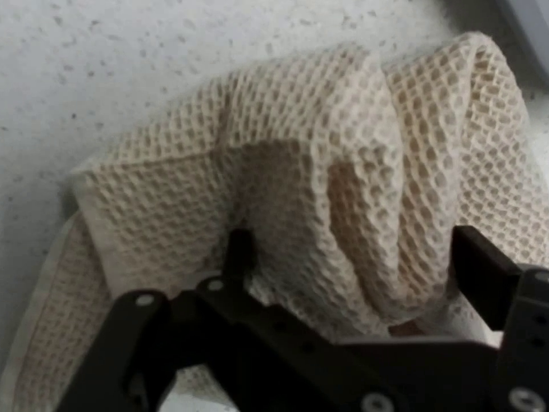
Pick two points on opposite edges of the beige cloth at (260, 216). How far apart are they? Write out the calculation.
Real span ≈ 19.4 cm
Edge pixels: (50, 251), (539, 172)
Apparent span = √((539 − 50)² + (251 − 172)²) = 495 px
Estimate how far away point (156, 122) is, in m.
0.150
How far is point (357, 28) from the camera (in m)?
0.155
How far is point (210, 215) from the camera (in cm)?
15.0
